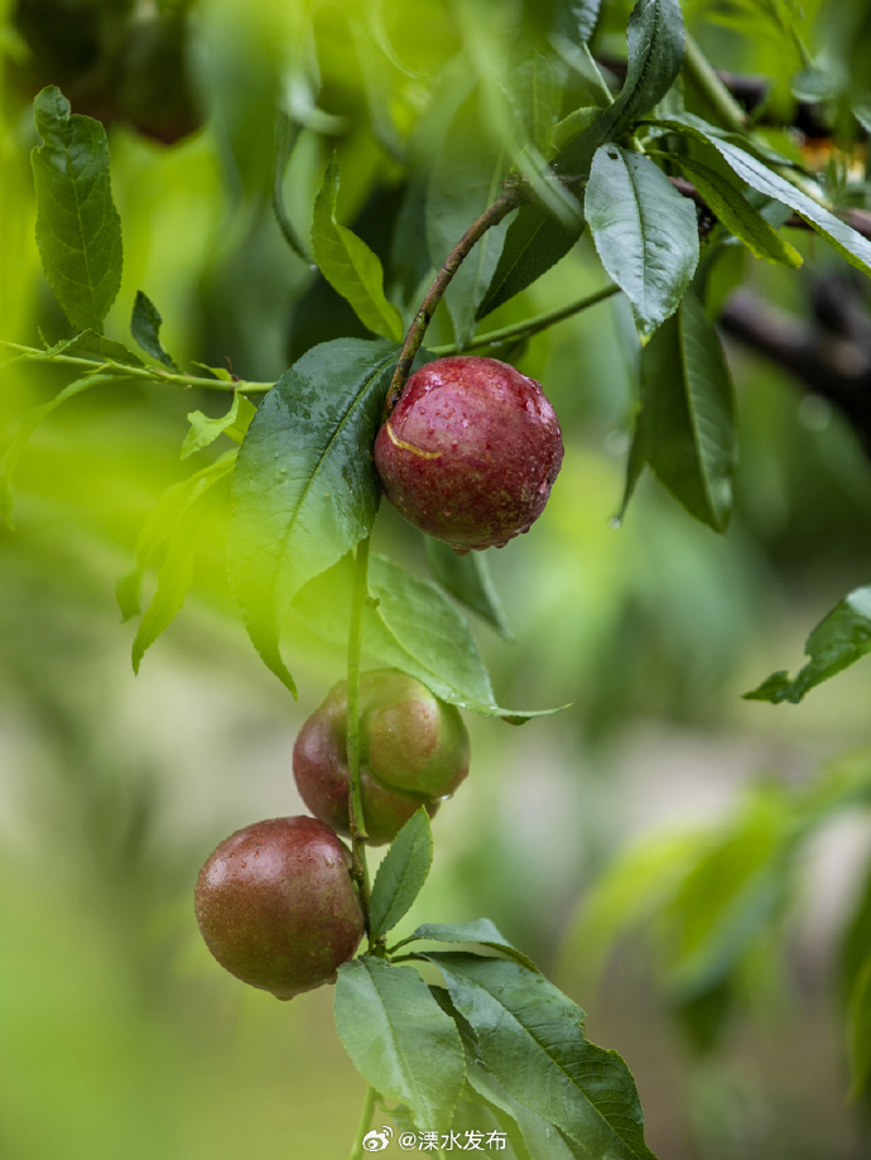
What does the green leaf located at column 306, row 482 measure across?
A: 4 centimeters
B: 6 centimeters
A
In this picture, how far from the camera is the green leaf located at column 306, row 482?
A: 62 centimeters
B: 44 centimeters
C: 31 centimeters
D: 22 centimeters
B
